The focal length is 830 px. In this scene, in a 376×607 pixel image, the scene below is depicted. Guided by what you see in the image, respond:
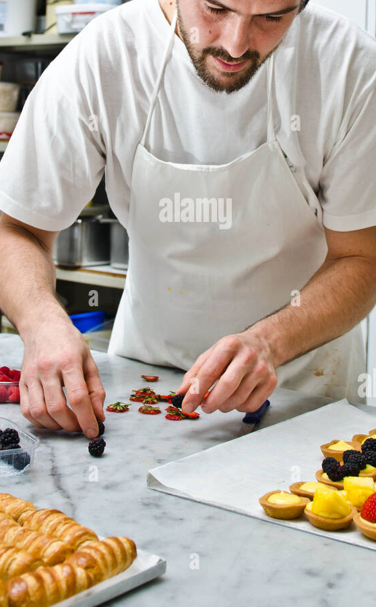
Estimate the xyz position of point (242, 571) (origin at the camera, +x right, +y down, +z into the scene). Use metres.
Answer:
(0.05, 0.26, 0.83)

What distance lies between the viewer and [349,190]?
1513 mm

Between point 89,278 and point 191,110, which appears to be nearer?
point 191,110

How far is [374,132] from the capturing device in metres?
1.50

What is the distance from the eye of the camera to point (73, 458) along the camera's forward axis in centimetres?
113

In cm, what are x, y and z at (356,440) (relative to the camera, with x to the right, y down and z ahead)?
(24, 19, 119)

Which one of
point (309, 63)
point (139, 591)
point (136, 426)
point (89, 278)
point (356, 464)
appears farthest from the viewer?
point (89, 278)

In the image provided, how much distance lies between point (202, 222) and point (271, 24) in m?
0.41

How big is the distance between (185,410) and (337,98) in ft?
2.16

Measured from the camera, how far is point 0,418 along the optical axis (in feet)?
3.82

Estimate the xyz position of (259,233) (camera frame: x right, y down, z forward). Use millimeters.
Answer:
(134, -132, 1548)

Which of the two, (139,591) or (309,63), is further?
(309,63)

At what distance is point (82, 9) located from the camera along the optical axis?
278 centimetres

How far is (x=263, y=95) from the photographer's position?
1504 mm

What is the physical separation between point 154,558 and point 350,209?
35.1 inches

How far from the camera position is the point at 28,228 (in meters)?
1.57

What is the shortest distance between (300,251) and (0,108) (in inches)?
79.1

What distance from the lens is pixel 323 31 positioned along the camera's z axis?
4.96ft

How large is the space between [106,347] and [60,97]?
4.86 feet

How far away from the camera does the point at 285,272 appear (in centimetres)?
161

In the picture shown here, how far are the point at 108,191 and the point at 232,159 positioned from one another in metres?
0.26

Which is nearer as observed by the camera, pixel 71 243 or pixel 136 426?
pixel 136 426

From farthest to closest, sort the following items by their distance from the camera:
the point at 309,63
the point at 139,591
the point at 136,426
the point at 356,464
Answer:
1. the point at 309,63
2. the point at 136,426
3. the point at 356,464
4. the point at 139,591
